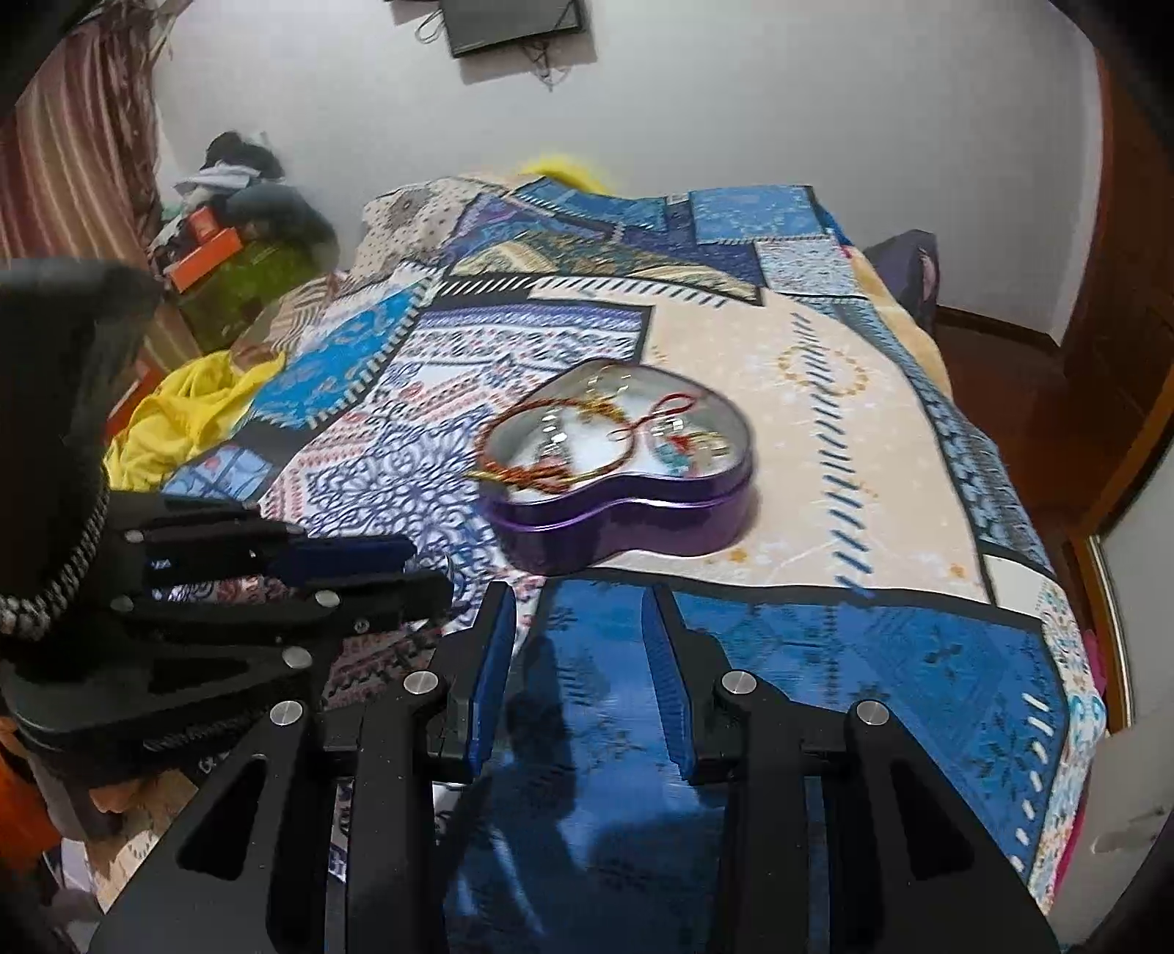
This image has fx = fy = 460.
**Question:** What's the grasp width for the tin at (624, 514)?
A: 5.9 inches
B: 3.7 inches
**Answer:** B: 3.7 inches

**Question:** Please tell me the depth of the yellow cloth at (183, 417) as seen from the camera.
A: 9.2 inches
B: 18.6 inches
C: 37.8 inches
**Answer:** B: 18.6 inches

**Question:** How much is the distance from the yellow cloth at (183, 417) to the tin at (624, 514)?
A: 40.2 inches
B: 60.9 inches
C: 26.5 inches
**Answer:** C: 26.5 inches

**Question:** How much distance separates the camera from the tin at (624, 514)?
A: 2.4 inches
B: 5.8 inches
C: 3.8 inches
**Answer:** B: 5.8 inches

